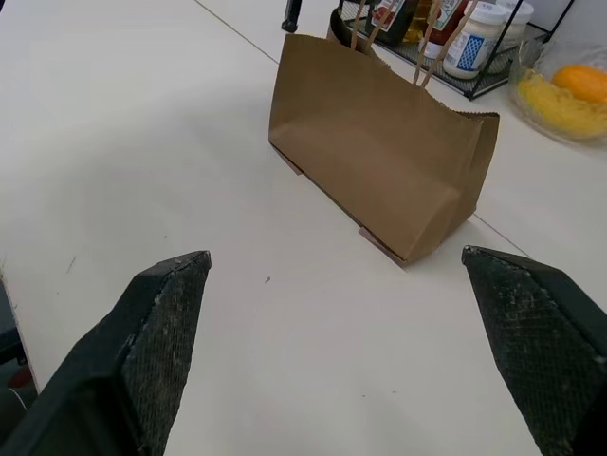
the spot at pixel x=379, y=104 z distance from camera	30 cm
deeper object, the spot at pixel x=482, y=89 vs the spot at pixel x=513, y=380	the spot at pixel x=482, y=89
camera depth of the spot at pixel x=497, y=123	26 cm
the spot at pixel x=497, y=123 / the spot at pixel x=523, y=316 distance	23 cm
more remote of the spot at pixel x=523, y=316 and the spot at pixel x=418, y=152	the spot at pixel x=418, y=152
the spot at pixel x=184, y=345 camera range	8 cm
